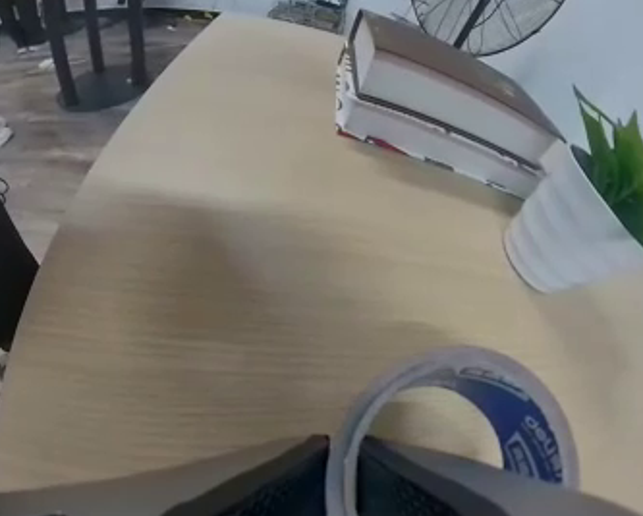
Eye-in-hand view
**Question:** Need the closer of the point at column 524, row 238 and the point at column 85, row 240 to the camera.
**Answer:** The point at column 85, row 240

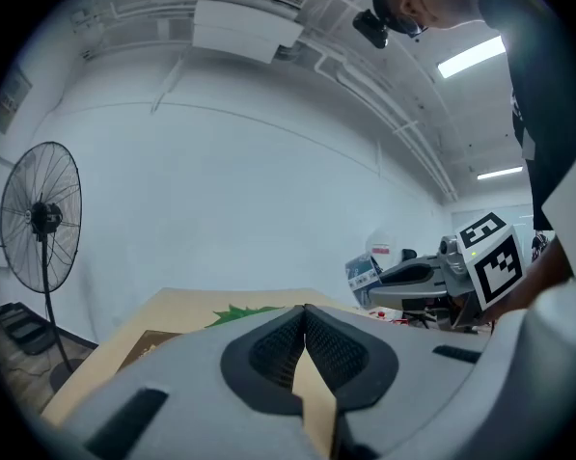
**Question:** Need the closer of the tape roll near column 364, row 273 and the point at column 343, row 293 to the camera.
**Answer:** The tape roll near column 364, row 273

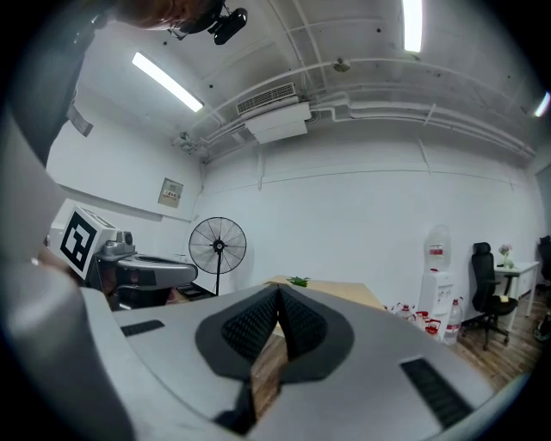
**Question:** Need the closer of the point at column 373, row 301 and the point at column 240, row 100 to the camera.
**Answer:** The point at column 373, row 301

